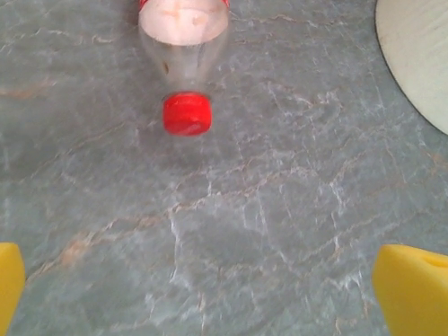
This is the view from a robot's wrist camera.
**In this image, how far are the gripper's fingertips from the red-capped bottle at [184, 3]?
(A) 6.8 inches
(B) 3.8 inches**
A

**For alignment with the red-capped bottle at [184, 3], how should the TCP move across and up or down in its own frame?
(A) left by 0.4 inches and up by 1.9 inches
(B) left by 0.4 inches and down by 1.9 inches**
A

